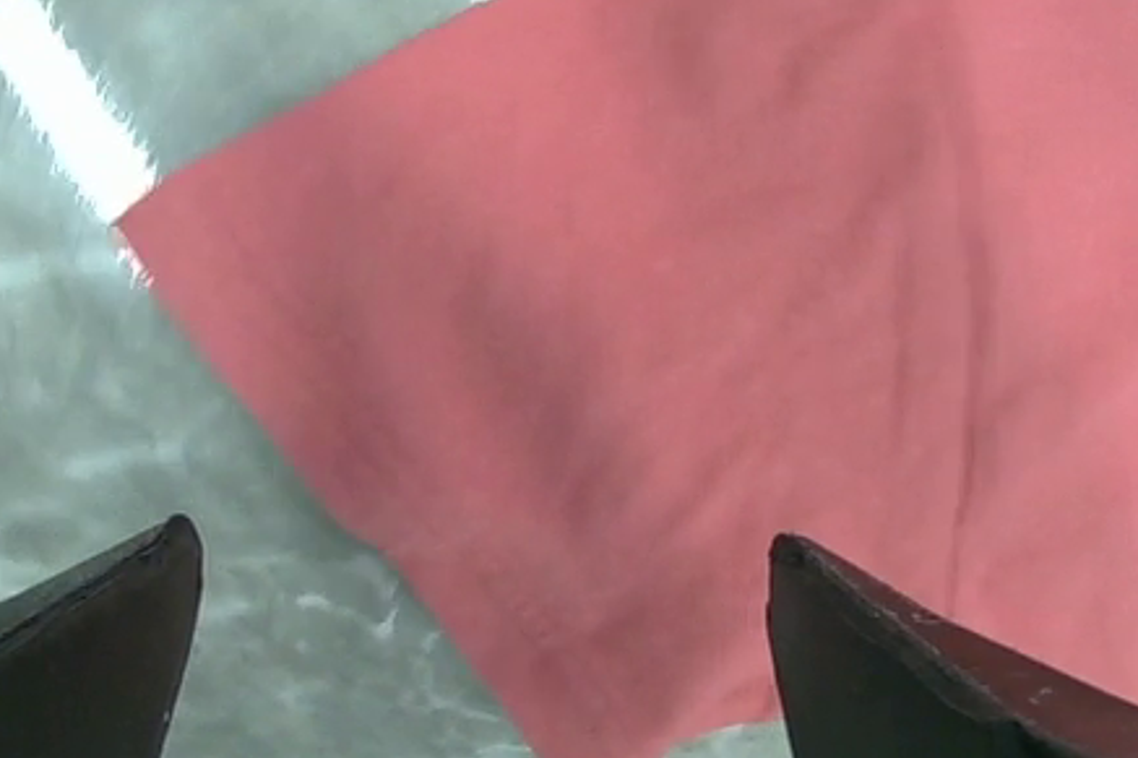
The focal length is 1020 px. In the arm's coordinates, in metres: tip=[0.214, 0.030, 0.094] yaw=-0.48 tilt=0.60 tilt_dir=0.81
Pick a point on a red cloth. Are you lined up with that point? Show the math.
Red cloth: pixel (884, 204)
Going straight down, the gripper lands at: (425, 390)
Offset right in the image ≈ 0.105 m
Offset up in the image ≈ 0.041 m
Image right, in the arm's axes = (cos(yaw), sin(yaw)) = (cos(-0.48), sin(-0.48)) = (0.887, -0.462)
Image up, in the arm's axes = (-sin(yaw), cos(yaw)) = (0.462, 0.887)
Move = offset right · image right + offset up · image up = 0.105 · (0.887, -0.462) + 0.041 · (0.462, 0.887) = (0.112, -0.012) m
Goal = tip + move = (0.214, 0.030) + (0.112, -0.012) = (0.326, 0.018) m
Length of the move = √(0.112² + (-0.012)²) = 0.113 m
Lined up (within 0.02 m)? 0.113 ≥ 0.02, so no
